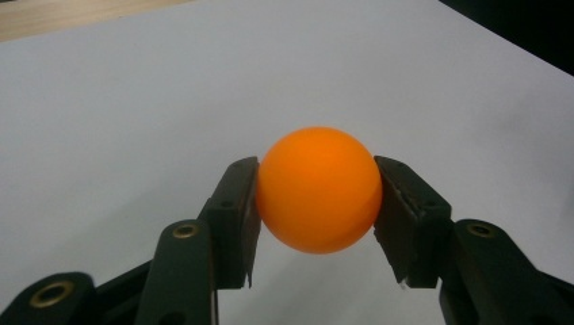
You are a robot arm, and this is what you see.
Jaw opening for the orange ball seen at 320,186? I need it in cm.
3 cm
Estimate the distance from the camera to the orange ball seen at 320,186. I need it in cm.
7 cm
